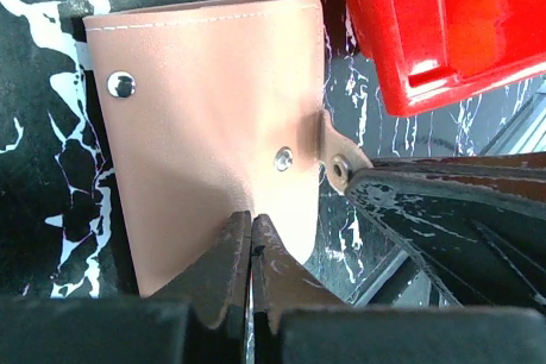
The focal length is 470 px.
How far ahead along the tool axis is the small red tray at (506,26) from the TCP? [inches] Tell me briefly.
About 3.3 in.

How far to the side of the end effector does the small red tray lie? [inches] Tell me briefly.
4.1 in right, more or less.

